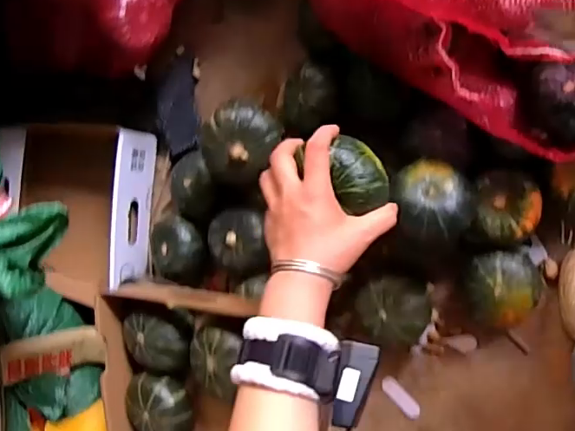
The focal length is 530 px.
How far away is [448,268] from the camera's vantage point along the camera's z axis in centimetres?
61.4

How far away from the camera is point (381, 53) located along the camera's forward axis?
0.549 meters

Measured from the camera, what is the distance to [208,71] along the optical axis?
776 millimetres

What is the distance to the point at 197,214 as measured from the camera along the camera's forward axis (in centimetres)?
71.8

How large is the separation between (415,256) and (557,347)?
208 mm

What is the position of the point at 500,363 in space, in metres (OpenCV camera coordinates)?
(0.255, 0.184, 0.597)

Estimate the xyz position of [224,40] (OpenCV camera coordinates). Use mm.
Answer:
(-103, -257, 764)

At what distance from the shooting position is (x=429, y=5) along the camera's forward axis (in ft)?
1.496

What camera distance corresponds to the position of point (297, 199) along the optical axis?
1.456ft

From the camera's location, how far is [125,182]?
29.52 inches

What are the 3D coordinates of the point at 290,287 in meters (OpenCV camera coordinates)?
(0.002, 0.057, 0.419)

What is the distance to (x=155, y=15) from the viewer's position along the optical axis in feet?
2.112

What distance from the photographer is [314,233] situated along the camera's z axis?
0.433 metres
